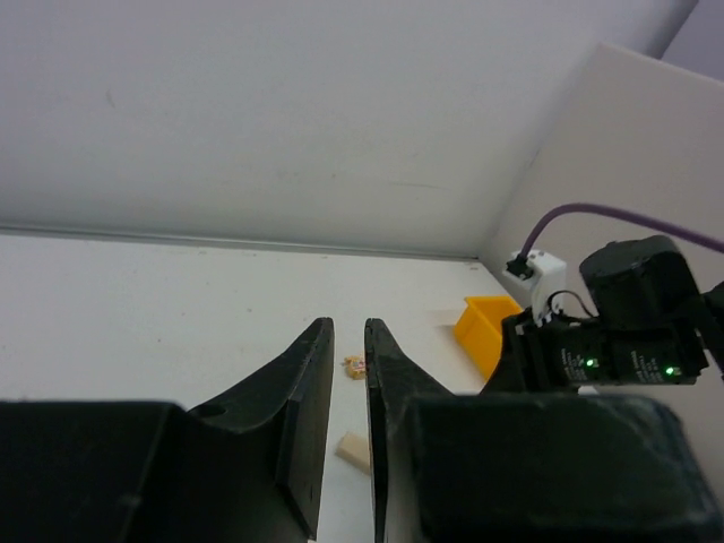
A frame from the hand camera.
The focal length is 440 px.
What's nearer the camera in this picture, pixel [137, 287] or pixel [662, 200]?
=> pixel [137, 287]
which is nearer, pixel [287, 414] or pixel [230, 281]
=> pixel [287, 414]
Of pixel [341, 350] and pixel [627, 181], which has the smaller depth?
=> pixel [341, 350]
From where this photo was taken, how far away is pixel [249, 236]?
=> approximately 33.5 inches
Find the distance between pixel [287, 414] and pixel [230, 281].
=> approximately 26.2 inches
